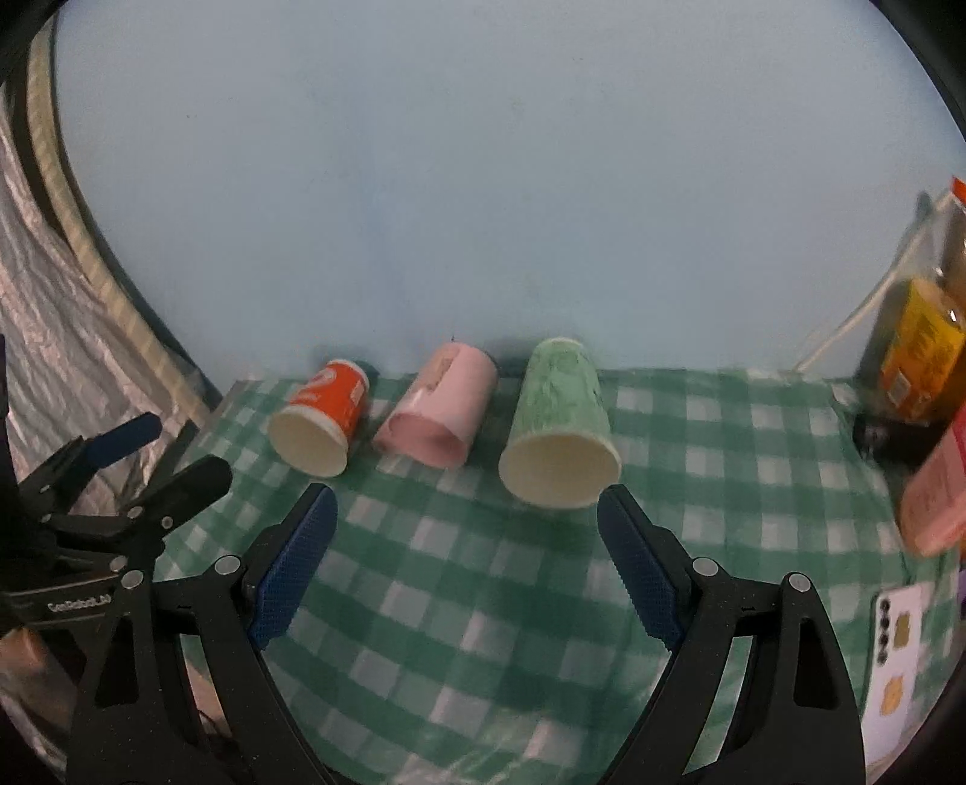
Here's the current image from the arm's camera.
For the green paper cup at (559,423) to get to the orange paper cup at (320,420), it must be dragged across the image to the left.
Relative to the pink cup at (438,411), the orange paper cup at (320,420) is, in the camera's directions, 4.2 inches left, 0.4 inches down and 1.0 inches forward.
